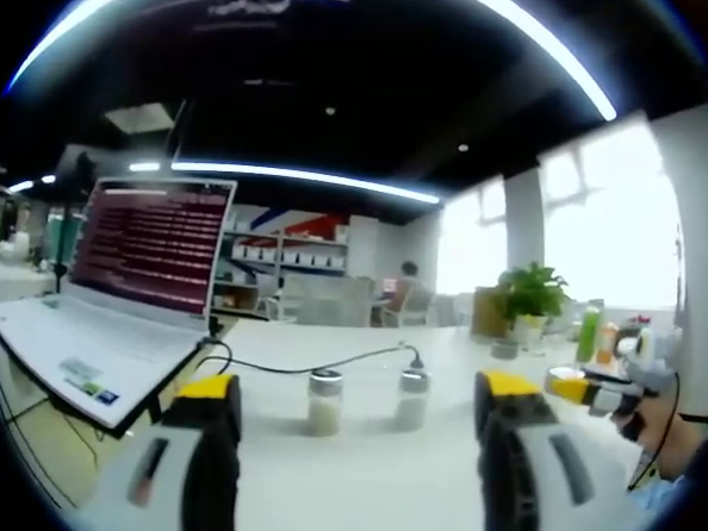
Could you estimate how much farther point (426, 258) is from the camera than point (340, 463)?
~15.0ft
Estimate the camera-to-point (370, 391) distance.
~1.5ft
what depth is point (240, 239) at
~15.7ft
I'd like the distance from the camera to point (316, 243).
~16.7ft
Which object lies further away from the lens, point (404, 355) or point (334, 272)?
Point (334, 272)
